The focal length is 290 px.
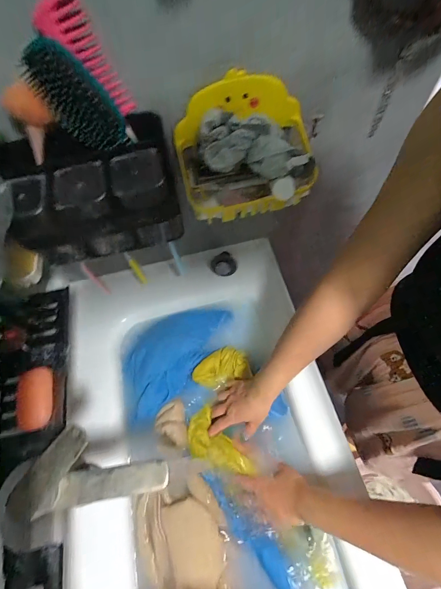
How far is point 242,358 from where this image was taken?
589 millimetres

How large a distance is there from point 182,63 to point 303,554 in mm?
752

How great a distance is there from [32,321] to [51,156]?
0.25 metres

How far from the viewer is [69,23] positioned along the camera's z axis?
11.70 inches

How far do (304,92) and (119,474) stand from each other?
580mm

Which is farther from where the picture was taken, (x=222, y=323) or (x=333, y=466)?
(x=222, y=323)

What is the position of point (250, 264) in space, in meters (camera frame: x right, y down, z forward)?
(0.066, -0.066, 0.653)

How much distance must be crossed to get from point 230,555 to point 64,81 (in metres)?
0.66

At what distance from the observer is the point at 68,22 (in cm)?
29.6

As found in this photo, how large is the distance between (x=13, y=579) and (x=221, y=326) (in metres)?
0.46

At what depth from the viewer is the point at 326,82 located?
1.384 ft

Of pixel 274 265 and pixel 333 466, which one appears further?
pixel 274 265

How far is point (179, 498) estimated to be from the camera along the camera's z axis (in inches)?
19.23

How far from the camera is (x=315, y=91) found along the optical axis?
424mm

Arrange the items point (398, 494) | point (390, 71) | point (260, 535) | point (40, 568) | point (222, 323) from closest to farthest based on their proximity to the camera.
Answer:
point (40, 568) → point (390, 71) → point (260, 535) → point (222, 323) → point (398, 494)

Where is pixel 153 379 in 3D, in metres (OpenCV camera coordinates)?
(-0.132, 0.167, 0.577)

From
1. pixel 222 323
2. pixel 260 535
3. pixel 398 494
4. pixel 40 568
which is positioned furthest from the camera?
pixel 398 494

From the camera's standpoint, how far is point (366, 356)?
52.8cm

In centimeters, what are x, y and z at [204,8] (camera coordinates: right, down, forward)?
(-1.8, -33.4, 34.3)

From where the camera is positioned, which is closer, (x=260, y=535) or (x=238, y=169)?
(x=238, y=169)

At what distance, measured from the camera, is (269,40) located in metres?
0.38

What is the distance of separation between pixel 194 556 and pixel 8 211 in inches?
21.58

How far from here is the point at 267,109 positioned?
42.2 centimetres
